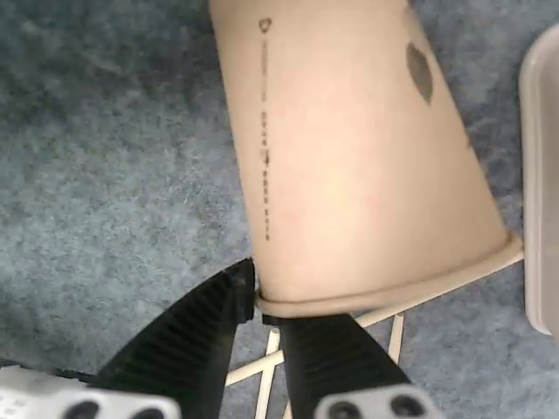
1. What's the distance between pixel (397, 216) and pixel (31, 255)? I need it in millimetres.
163
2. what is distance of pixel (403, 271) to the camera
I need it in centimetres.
9.7
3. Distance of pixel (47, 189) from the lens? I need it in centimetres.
16.3
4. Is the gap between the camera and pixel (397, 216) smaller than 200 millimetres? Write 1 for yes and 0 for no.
1
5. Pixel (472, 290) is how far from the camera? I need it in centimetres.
19.0
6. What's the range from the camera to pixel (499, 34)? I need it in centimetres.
14.3
